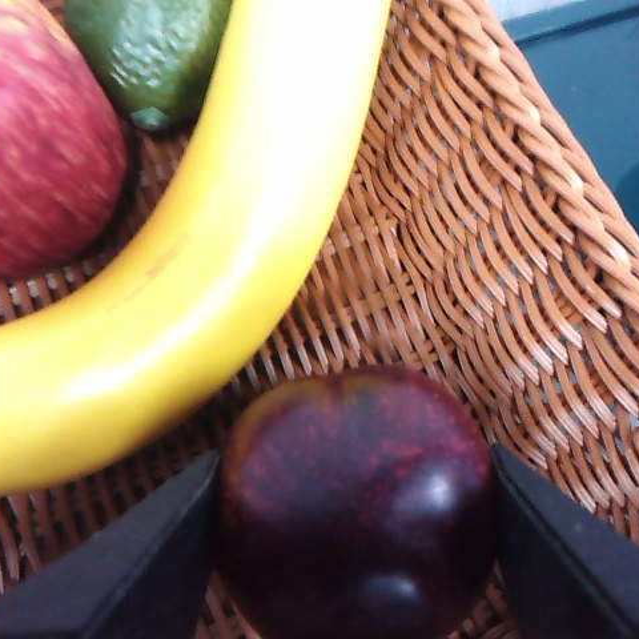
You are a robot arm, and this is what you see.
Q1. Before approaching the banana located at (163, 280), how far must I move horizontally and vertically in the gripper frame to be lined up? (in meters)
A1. Move the gripper 0.044 m left and 0.032 m up.

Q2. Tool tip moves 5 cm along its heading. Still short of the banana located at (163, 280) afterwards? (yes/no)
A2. No

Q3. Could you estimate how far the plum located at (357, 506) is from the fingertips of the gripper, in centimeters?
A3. 2.9 cm away.

